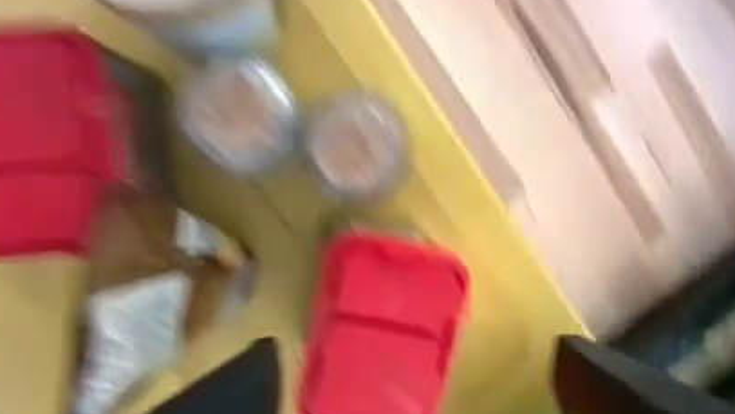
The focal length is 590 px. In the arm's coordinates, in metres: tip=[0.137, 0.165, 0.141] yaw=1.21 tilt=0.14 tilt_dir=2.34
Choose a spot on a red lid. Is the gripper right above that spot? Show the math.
Red lid: at (392, 282)
Where the gripper would land: (396, 275)
Gap right in the picture ≈ -0.001 m
Gap up in the picture ≈ -0.001 m
Picture right, in the arm's axes = (cos(yaw), sin(yaw)) = (cos(1.21), sin(1.21)) = (0.353, 0.936)
Picture up, in the arm's axes = (-sin(yaw), cos(yaw)) = (-0.936, 0.353)
Move = gap right · picture right + gap up · picture up = -0.001 · (0.353, 0.936) + (-0.001) · (-0.936, 0.353) = (0.001, -0.001) m
New position = tip + move = (0.137, 0.165) + (0.001, -0.001) = (0.138, 0.164) m
Distance to move = √(0.001² + (-0.001)²) = 0.001 m
Lined up (within 0.02 m)? 0.001 < 0.02, so yes
